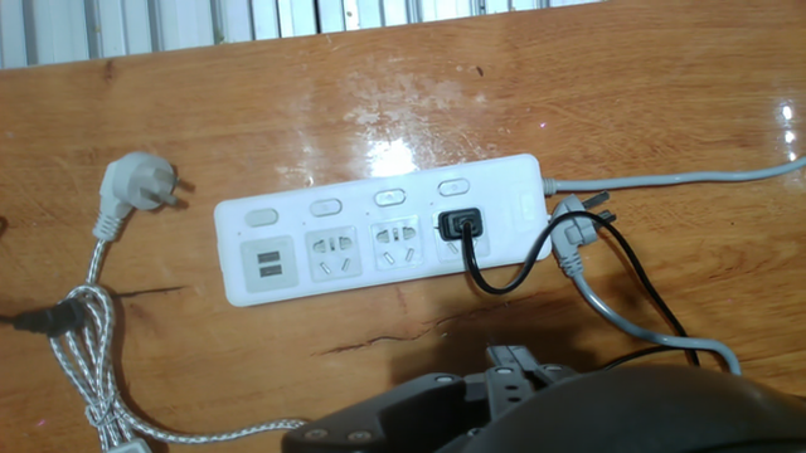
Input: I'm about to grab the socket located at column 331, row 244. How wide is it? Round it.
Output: 3 centimetres.
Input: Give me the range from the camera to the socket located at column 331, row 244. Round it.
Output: 37 centimetres.
